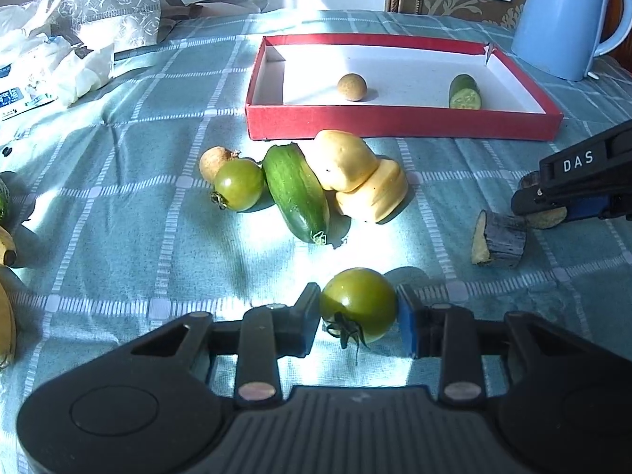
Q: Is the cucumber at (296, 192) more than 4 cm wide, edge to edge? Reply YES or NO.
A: NO
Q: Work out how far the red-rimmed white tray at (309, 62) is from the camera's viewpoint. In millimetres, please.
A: 403
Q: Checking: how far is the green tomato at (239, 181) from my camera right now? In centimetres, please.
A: 21.7
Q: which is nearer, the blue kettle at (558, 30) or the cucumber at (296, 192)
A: cucumber
